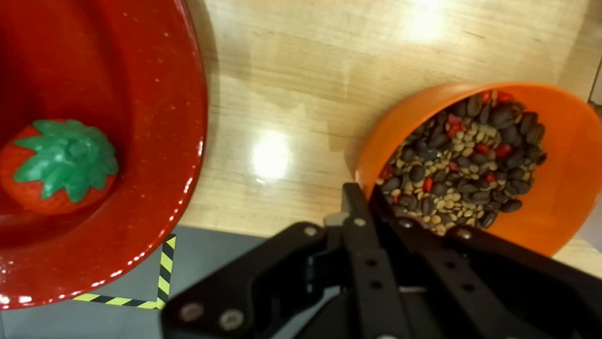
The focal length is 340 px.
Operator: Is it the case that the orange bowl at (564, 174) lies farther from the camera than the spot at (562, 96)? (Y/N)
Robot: Y
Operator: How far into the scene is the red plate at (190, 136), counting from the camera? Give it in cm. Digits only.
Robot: 16.7
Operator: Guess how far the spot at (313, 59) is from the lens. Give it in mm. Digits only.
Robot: 174
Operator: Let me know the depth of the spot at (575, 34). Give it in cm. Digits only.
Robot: 17.6
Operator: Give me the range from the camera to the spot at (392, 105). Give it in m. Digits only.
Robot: 0.189
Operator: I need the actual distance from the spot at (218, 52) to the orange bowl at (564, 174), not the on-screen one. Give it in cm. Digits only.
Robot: 19.2
